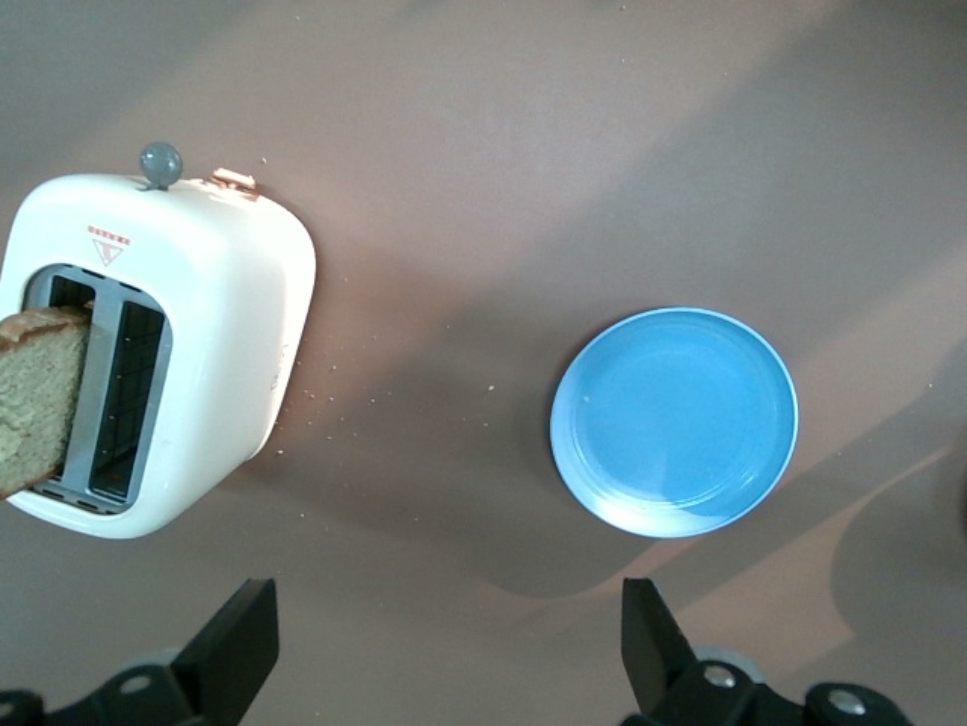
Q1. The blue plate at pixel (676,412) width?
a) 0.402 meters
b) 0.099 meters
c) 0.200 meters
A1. c)

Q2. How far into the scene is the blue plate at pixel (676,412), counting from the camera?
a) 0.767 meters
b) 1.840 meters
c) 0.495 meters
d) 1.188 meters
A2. c)

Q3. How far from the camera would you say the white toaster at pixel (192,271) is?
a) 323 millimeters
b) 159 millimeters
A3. a)

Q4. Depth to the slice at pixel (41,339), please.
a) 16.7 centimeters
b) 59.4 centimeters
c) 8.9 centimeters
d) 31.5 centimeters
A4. d)

